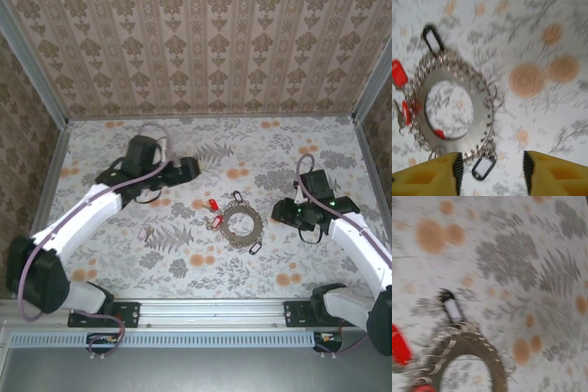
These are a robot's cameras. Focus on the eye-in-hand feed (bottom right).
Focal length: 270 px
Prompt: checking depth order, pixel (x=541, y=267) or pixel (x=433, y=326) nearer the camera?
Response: Pixel (x=433, y=326).

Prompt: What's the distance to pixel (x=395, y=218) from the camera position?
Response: About 311 millimeters.

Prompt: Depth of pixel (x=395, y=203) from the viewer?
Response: About 314 millimeters.

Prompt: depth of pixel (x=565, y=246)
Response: About 581 millimeters.

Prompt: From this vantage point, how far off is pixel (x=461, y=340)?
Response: About 350 millimeters.

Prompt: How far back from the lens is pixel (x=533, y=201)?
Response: About 530 millimeters.

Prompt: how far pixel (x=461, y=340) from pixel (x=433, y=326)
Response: About 45 millimeters.

